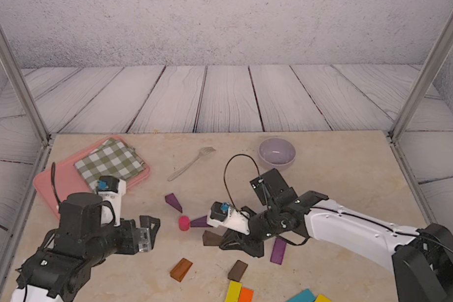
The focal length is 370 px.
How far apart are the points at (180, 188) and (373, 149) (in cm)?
64.0
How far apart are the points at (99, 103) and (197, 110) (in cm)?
31.3
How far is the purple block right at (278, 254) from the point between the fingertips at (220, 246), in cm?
18.0
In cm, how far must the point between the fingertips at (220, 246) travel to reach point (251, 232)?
11.0
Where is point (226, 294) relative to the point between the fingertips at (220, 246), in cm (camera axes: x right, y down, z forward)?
1.6, 11.8, 1.9
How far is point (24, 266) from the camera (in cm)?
54.4
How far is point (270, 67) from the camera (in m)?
1.086
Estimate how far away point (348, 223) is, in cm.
58.7
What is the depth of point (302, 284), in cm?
91.0
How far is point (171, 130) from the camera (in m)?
1.267
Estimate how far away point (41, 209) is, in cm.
106.3
